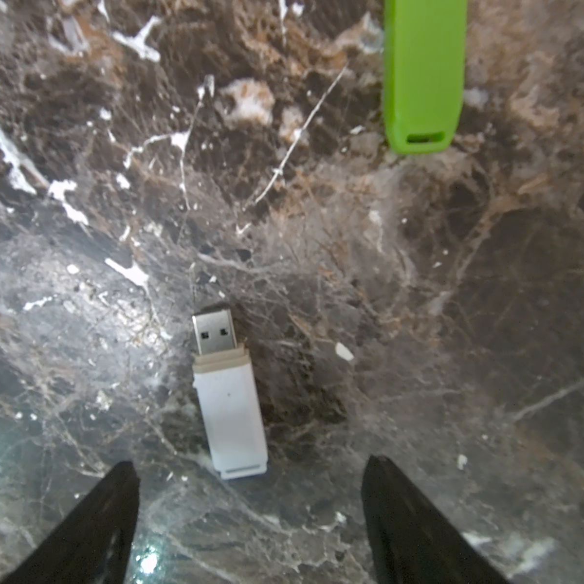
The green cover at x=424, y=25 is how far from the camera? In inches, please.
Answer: 3.3
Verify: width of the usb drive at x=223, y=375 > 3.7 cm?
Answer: No
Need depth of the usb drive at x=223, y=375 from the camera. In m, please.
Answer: 0.101
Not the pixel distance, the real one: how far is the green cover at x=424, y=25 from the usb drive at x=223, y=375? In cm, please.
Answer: 10.5
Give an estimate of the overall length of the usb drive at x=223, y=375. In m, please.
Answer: 0.053
